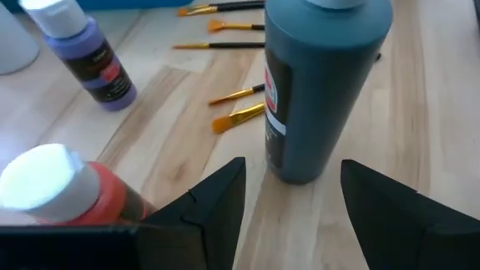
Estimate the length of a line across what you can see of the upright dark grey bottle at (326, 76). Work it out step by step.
Real size ≈ 4.4 cm
Edge pixels: (265, 76), (366, 76)
Size in the image = 366 - 265 = 101 px
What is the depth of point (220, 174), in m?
0.09
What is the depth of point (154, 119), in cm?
23.1
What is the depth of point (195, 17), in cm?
30.5
